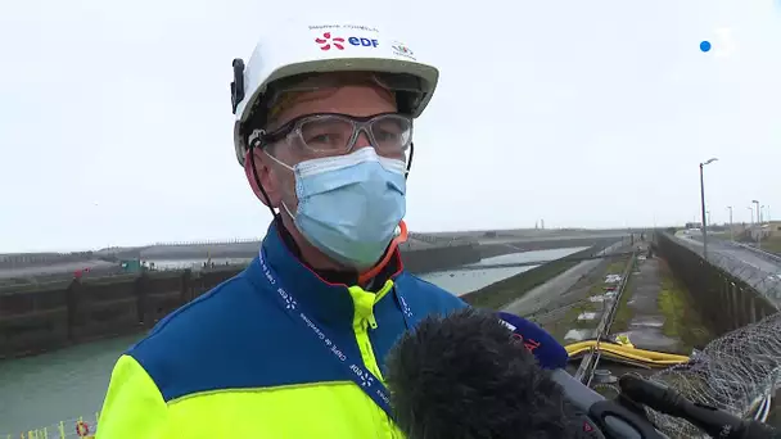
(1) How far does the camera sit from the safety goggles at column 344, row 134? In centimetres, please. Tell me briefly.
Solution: Roughly 84.6 cm from the viewpoint.
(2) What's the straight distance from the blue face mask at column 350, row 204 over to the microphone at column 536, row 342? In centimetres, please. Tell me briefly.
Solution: That's roughly 23.1 cm.
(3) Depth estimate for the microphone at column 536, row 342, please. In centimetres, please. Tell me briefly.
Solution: Approximately 80.7 cm.
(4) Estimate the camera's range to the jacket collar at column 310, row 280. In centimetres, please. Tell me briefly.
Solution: Approximately 80.5 cm.
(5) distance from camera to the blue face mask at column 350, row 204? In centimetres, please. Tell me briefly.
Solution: The depth is 85.9 cm.
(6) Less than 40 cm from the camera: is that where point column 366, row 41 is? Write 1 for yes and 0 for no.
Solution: 0
